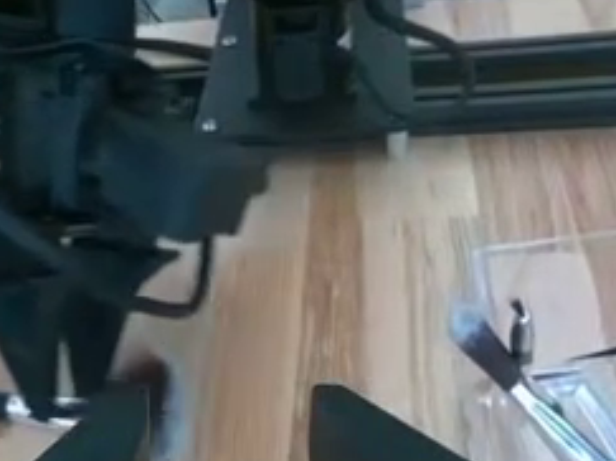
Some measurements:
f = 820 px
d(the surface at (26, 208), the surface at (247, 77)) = 239 mm.
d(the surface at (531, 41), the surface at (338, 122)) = 141 mm.
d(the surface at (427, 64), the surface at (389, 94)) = 56 mm.
